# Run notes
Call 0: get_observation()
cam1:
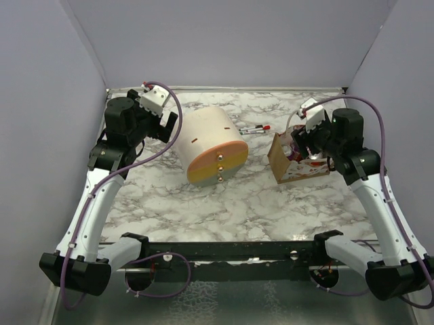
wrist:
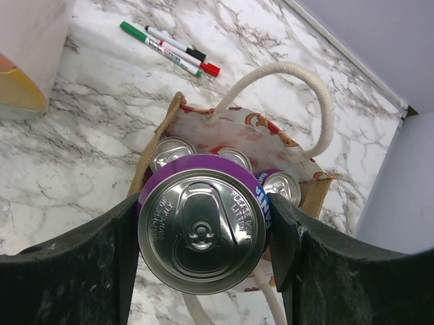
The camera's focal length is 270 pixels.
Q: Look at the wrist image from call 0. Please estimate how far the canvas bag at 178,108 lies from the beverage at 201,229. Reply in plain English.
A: The distance of the canvas bag at 178,108 from the beverage at 201,229 is about 17.3 cm.
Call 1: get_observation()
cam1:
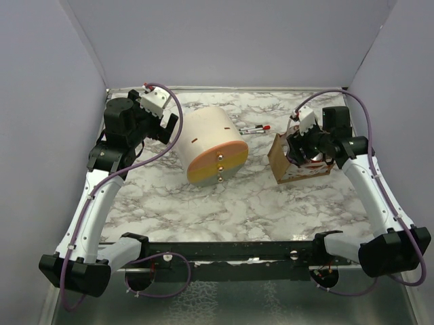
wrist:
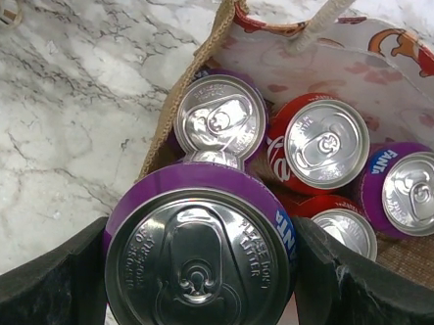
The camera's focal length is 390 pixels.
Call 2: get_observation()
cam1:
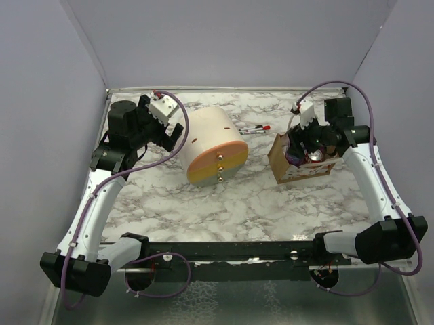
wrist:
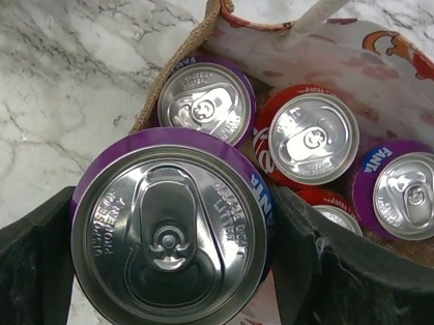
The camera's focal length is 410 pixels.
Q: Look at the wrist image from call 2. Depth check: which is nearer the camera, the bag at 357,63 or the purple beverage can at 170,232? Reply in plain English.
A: Depth-wise, of the bag at 357,63 and the purple beverage can at 170,232, the nearer is the purple beverage can.
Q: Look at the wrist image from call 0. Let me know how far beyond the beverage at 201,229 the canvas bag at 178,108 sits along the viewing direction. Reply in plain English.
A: The depth of the canvas bag at 178,108 minus the depth of the beverage at 201,229 comes out to 14.9 cm.
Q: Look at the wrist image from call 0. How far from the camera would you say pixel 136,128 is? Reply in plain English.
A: The camera is separated from pixel 136,128 by 39.6 cm.
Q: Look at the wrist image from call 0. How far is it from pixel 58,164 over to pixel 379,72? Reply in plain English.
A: Pixel 58,164 and pixel 379,72 sit about 63.7 cm from each other.
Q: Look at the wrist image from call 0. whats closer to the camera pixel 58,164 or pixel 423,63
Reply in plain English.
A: In the depth comparison of pixel 58,164 and pixel 423,63, the closer one is pixel 58,164.
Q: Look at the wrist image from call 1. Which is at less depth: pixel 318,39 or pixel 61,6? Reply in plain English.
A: Comparing how far pixel 318,39 and pixel 61,6 are from the camera, the nearer is pixel 318,39.
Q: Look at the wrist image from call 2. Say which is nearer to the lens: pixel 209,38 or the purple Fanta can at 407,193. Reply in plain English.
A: Of the two, pixel 209,38 and the purple Fanta can at 407,193, the one nearest the camera is pixel 209,38.
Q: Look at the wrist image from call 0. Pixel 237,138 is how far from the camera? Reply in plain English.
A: Pixel 237,138 has a depth from the camera of 33.6 cm.
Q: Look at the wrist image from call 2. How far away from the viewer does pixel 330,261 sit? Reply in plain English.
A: Along the camera's viewing axis, pixel 330,261 is 8.6 cm out.
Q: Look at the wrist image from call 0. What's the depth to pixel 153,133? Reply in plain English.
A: The image puts pixel 153,133 at a depth of 40.3 cm.
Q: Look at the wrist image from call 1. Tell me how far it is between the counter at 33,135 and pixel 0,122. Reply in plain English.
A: The 3D distance between the counter at 33,135 and pixel 0,122 comes to 2.8 cm.
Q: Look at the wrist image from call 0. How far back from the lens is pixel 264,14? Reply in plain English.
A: The estimated depth of pixel 264,14 from the camera is 50.0 cm.
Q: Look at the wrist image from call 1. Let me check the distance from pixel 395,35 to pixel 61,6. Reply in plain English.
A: Pixel 61,6 lies at a distance from pixel 395,35 of about 26.0 cm.
